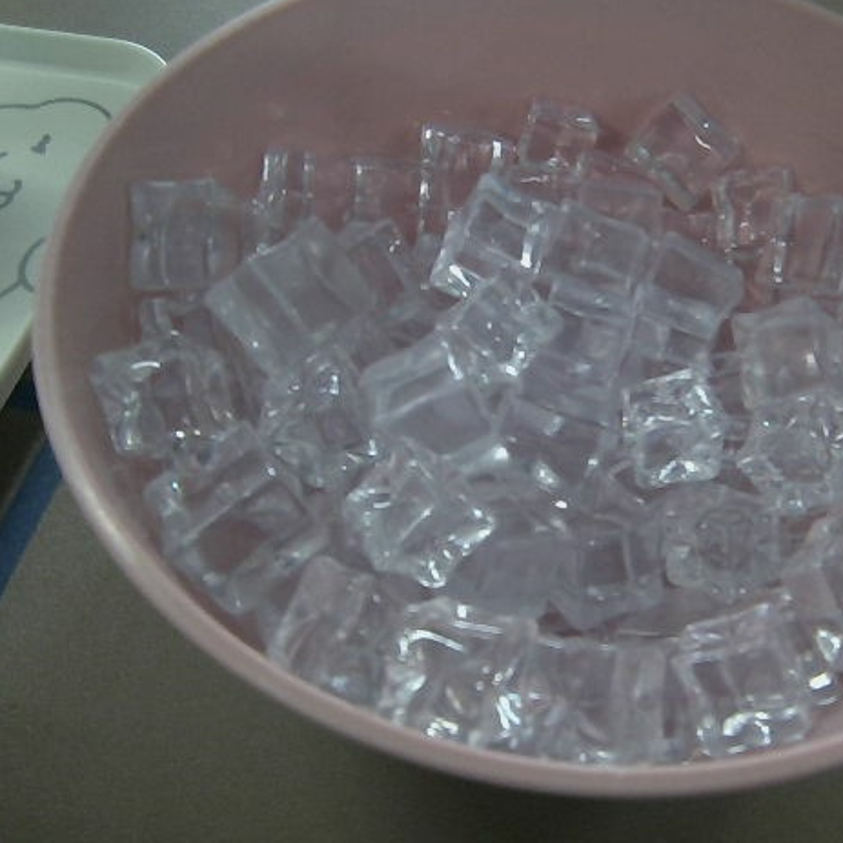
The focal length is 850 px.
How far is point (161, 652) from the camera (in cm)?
20.8
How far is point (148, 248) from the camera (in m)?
0.174
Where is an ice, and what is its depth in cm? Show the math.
Location: (680, 146)
Edge pixels: (650, 118), (714, 180)
Apparent size = √((714 - 650)² + (180 - 118)²) = 89 px
Actual size ≈ 2.4 cm
Depth = focal length · actual size / apparent size = 850 · 2.4 / 89 = 22.9 cm
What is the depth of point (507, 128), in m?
0.240
